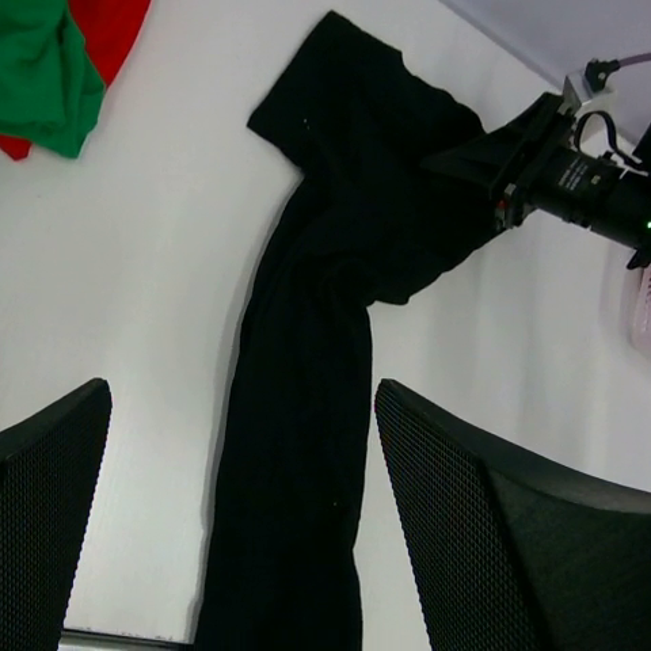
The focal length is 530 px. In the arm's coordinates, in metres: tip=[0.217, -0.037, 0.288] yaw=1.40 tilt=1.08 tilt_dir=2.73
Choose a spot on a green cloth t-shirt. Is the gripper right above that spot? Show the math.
Green cloth t-shirt: at (0, 67)
Spot straight below the gripper: (92, 405)
Offset right in the picture: about -0.076 m
Offset up in the picture: about 0.213 m
Picture right, in the arm's axes = (cos(yaw), sin(yaw)) = (cos(1.40), sin(1.40)) = (0.170, 0.985)
Picture up, in the arm's axes = (-sin(yaw), cos(yaw)) = (-0.985, 0.170)
Move = offset right * picture right + offset up * picture up = -0.076 * (0.170, 0.985) + 0.213 * (-0.985, 0.170) = (-0.223, -0.039) m
New position = tip + move = (0.217, -0.037) + (-0.223, -0.039) = (-0.006, -0.076) m
Distance to move = sqrt((-0.223)^2 + (-0.039)^2) = 0.226 m
Lined up (within 0.02 m)? 0.226 >= 0.02, so no
